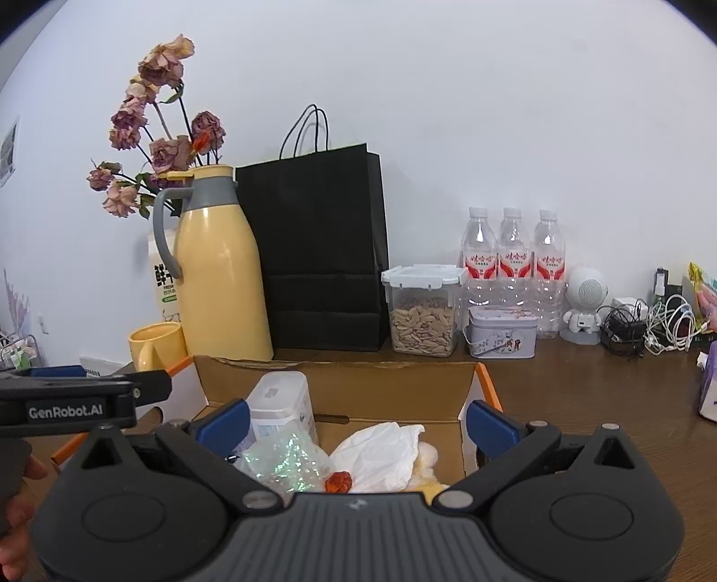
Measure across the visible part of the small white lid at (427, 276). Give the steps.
Actual size: about 12.9 cm
Edge pixels: (382, 276), (467, 276)
Size in pixels = 467 - 382 = 85 px
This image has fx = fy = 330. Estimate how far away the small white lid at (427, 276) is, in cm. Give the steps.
Distance = focal length * actual size / size in pixels = 330 * 12.9 / 85 = 50.1 cm
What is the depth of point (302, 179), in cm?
50.5
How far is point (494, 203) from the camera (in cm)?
53.9
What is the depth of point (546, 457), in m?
0.072
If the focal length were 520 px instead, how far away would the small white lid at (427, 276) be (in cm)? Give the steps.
Distance = focal length * actual size / size in pixels = 520 * 12.9 / 85 = 78.9 cm
